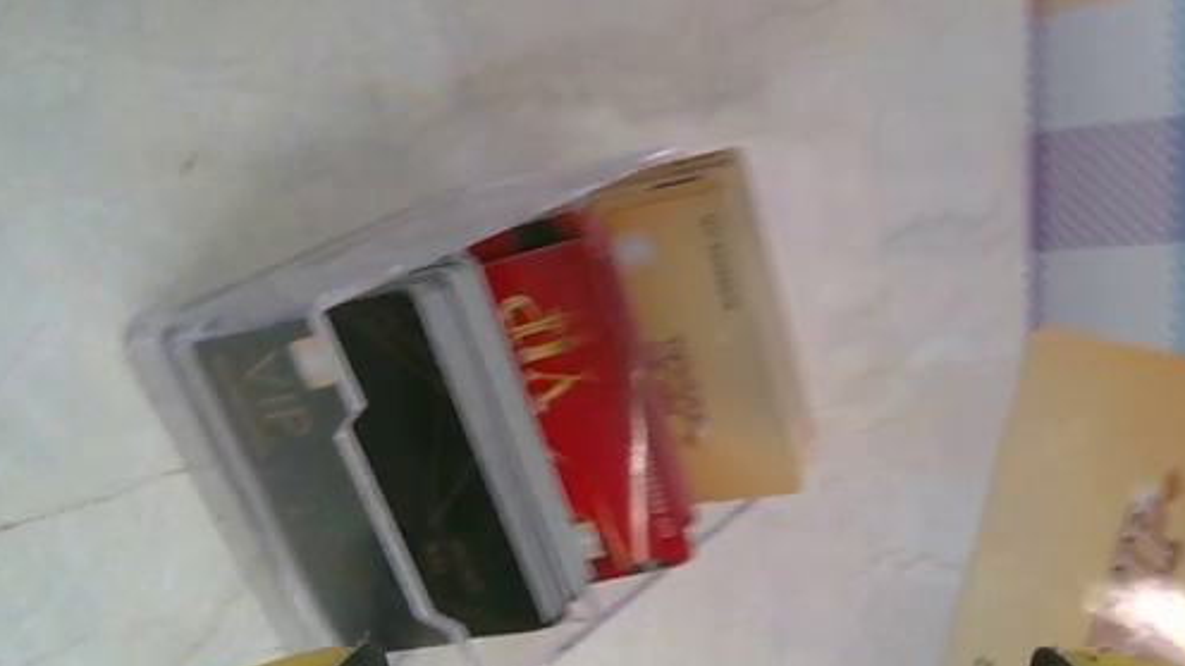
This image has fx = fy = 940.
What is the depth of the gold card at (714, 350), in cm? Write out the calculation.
Real span ~ 9.1 cm
Endpoints: (662, 168), (756, 496)
Span in the image = sqrt((756 - 662)**2 + (496 - 168)**2) = 341 px
Distance = focal length * real span / span in the image = 940 * 9.1 / 341 = 25.1 cm
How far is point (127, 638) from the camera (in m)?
0.195
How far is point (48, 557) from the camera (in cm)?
18.4
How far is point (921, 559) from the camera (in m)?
0.497
